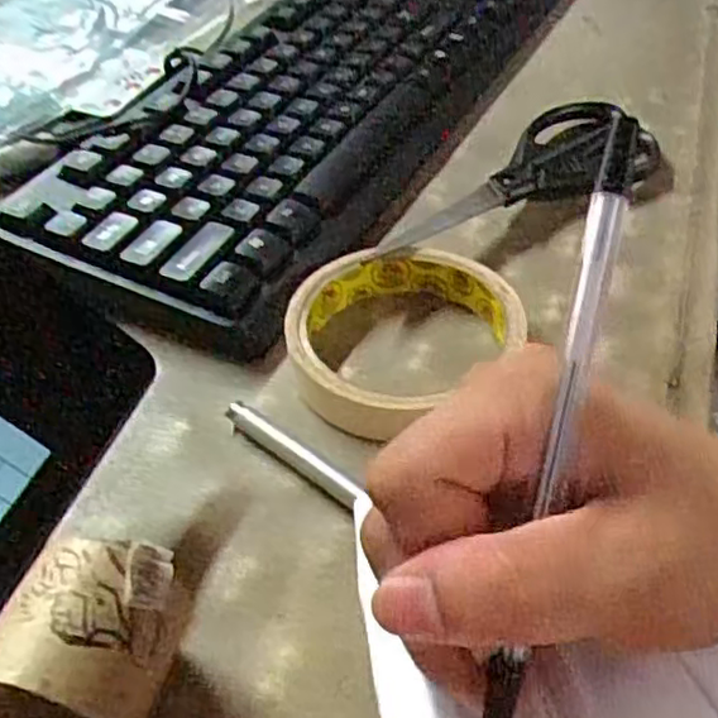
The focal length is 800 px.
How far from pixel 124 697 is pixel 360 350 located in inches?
6.50

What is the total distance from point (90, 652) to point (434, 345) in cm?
17.7

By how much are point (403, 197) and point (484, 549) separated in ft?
0.877

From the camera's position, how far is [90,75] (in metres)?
0.441

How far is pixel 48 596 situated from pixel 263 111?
272mm

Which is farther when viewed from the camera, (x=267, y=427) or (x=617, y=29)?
(x=617, y=29)

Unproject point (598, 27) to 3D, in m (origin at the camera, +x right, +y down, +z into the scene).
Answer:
(0.163, -0.225, 0.535)

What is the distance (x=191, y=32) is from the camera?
1.626 feet

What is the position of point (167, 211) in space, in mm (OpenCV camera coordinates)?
(-81, -63, 347)

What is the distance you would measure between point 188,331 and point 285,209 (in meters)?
0.070

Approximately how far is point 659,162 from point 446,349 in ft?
0.568

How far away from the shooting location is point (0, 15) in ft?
1.459

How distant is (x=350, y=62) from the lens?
1.429 ft

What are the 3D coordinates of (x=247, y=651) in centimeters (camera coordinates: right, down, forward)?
(-3.2, 8.4, 23.1)

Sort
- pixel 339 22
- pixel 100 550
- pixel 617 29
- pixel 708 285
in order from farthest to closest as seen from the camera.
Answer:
pixel 617 29 > pixel 339 22 > pixel 708 285 > pixel 100 550

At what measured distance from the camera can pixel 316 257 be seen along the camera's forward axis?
337 millimetres

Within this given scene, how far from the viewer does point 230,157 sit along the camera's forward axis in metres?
0.373

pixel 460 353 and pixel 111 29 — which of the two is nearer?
pixel 460 353

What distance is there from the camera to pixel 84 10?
1.475 feet

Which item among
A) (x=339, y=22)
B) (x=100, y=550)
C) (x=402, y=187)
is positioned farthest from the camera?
(x=339, y=22)

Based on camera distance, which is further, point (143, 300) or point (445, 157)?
point (445, 157)

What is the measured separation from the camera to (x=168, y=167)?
0.364 metres

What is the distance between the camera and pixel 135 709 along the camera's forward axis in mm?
188
